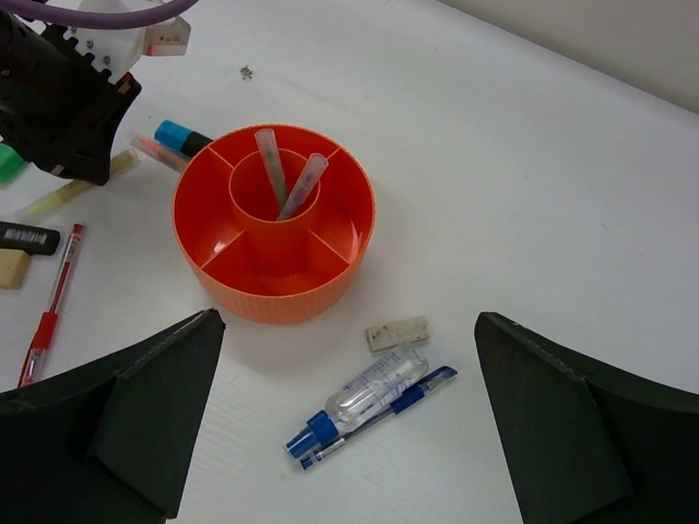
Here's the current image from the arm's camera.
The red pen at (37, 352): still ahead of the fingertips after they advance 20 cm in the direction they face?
No
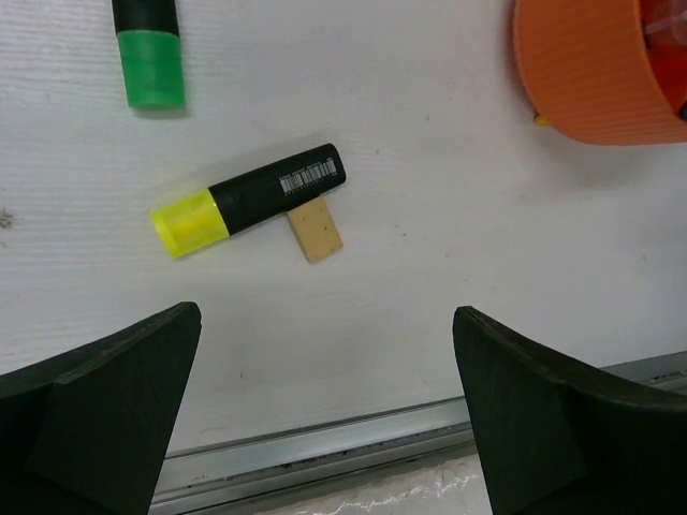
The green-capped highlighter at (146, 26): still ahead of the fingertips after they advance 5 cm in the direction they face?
Yes
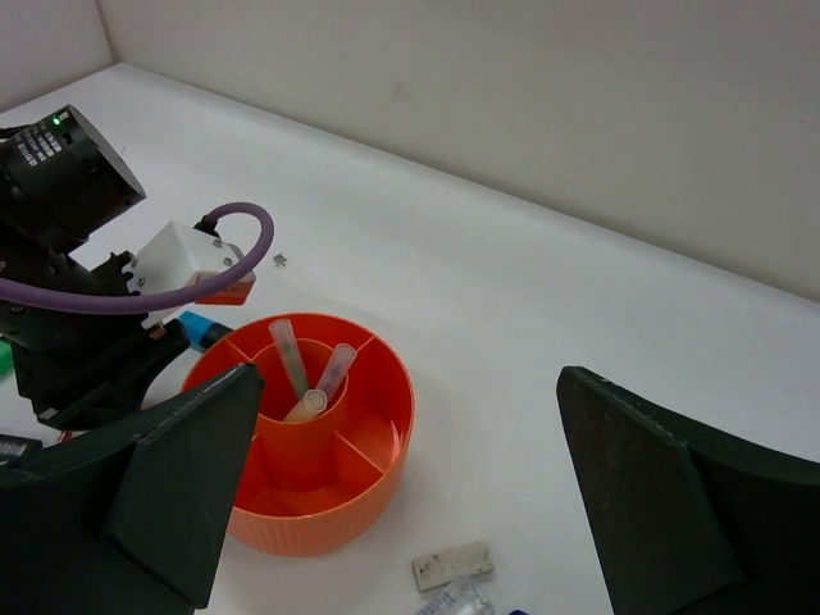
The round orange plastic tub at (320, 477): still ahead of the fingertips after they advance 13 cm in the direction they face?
No
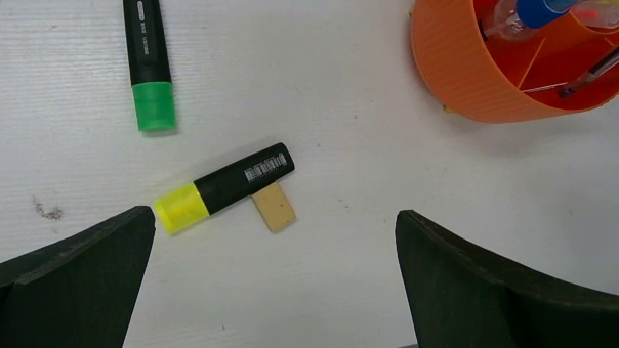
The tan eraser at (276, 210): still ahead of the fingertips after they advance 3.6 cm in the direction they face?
Yes
